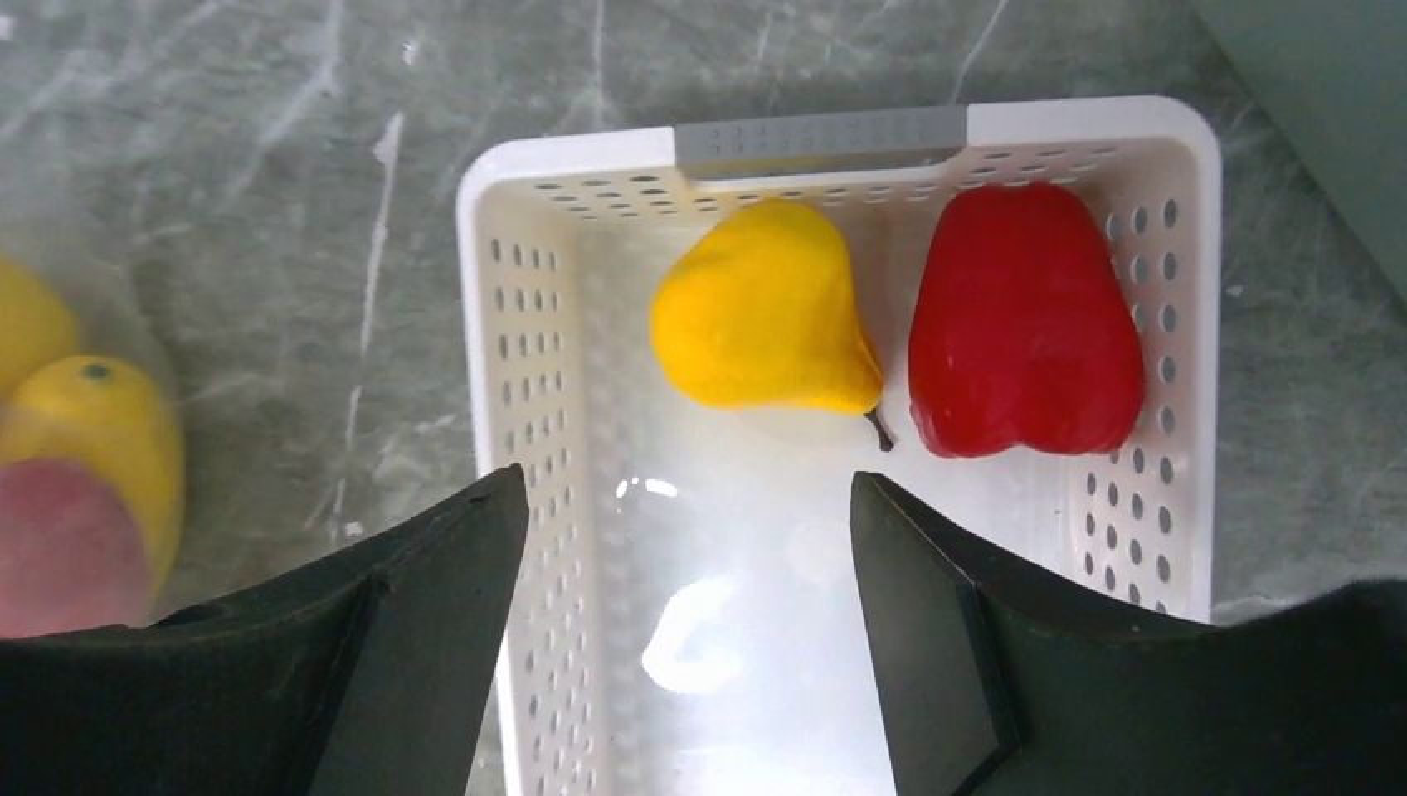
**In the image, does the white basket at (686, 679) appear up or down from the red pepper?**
down

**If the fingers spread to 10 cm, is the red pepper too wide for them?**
no

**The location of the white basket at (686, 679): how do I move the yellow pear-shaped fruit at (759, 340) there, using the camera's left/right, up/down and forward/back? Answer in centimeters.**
left by 2.6, down by 13.7, forward by 8.2

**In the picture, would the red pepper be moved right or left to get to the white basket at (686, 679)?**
left

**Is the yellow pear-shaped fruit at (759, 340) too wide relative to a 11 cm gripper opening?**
no

